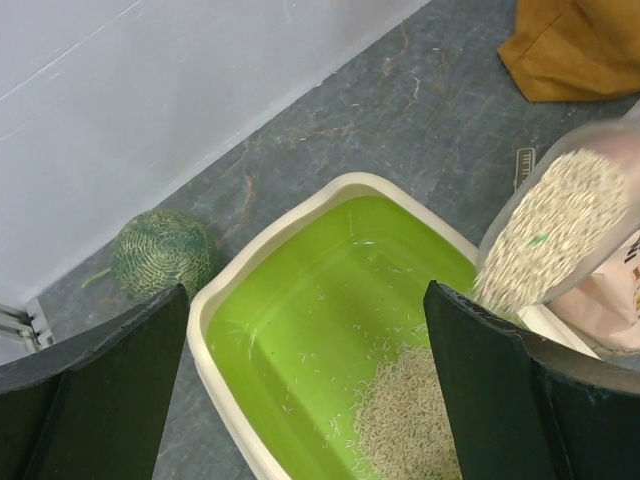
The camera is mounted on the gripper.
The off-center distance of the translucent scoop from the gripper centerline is 16 cm to the right.
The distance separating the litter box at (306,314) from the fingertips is 36 cm.
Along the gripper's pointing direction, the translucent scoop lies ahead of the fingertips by 9 cm.
